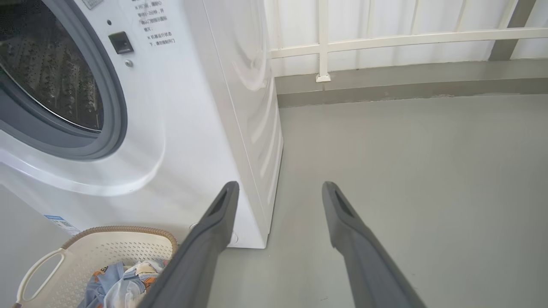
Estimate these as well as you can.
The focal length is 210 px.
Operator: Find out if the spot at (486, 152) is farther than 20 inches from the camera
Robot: yes
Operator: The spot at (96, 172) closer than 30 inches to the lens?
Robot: yes
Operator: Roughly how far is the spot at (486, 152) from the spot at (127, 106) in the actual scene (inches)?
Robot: 35.9
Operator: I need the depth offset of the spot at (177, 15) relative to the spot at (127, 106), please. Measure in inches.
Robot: -3.8
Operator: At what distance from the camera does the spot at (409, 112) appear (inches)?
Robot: 33.1
